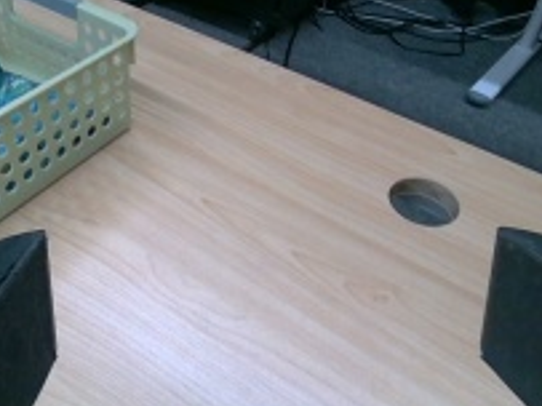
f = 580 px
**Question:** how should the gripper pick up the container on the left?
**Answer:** Pinch one of its side walls at the rim and lift slowly, keeping it level so the contents don't spill.

**Question:** What is the direct line distance between the basket @ 33,124 and the spot at 137,84? Tell me briefly.
**Answer:** I get 158 mm.

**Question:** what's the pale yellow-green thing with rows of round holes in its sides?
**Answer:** It's a plastic basket.

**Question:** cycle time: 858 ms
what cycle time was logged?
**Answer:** 858 ms

**Question:** depth of the basket @ 33,124
Tell me briefly.
**Answer:** Its depth is about 355 mm.

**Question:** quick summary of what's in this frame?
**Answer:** A light wood-grain desktop with a round hole through it, a perforated plastic container at the left edge, dark gripper fingers at both sides, and cables on the carpet beyond.

